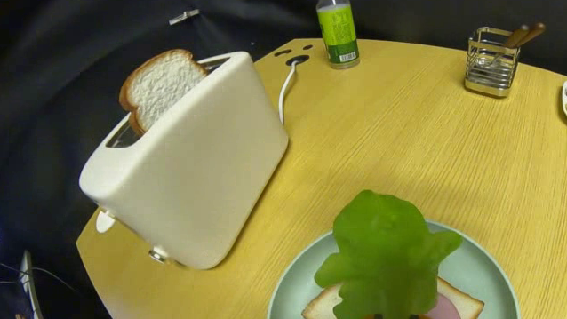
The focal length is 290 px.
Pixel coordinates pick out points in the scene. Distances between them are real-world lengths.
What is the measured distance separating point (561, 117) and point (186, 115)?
49.1cm

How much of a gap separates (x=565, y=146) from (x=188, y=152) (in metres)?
0.444

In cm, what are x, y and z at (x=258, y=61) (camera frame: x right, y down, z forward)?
(-9.2, -30.6, 77.4)

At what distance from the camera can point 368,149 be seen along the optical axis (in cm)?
36.0

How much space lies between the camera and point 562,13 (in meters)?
0.310

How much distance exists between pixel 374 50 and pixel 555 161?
49.1 centimetres

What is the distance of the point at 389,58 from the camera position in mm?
562

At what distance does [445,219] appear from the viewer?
9.66 inches

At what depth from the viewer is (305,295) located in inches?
8.98

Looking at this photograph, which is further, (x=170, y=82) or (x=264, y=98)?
(x=264, y=98)

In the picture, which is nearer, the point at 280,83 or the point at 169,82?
the point at 169,82

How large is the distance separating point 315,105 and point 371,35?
37.0cm

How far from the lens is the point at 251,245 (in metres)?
0.313

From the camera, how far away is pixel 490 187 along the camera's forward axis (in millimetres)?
252

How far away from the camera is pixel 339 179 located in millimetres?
337

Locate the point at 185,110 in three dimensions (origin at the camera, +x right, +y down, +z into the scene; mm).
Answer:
(-90, -50, 246)

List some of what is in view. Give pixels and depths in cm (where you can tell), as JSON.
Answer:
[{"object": "toaster", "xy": [193, 166], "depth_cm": 26.4}, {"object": "leafy greens", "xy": [384, 255]}, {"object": "bottom bread", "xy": [459, 306], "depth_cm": 15.4}]
